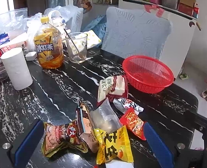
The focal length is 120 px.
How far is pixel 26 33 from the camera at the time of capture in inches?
18.95

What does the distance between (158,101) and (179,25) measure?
1.44 meters

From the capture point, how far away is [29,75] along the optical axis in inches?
13.86

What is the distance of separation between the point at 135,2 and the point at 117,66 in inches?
59.13

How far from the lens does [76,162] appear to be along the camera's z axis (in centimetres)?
20.3

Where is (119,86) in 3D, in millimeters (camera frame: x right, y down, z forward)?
(41, 6, 322)

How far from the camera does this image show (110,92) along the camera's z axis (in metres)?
0.32

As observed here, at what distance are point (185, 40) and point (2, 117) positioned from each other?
184.4cm

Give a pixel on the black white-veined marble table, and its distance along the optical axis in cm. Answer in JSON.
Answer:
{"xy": [58, 90], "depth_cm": 35.3}

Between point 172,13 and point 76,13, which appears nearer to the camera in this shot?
point 76,13

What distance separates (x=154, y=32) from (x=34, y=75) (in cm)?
66.4

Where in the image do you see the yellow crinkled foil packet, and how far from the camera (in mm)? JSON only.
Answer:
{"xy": [113, 146], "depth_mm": 189}

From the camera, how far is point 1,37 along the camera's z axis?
1.303ft

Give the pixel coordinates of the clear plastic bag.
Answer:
(105,120)

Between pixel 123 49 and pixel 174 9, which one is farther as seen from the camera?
pixel 174 9

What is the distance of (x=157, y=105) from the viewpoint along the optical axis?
0.33 meters

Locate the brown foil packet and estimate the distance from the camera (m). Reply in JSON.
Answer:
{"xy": [61, 139], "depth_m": 0.194}

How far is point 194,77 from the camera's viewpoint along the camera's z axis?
6.011ft

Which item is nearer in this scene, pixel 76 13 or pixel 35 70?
pixel 35 70

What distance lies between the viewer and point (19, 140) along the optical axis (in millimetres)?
64

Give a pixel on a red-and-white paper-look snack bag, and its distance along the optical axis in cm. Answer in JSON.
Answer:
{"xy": [112, 86], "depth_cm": 32.1}

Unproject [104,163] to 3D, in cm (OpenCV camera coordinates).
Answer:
(0.6, 16.1, 20.3)

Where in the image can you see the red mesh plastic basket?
(148, 74)
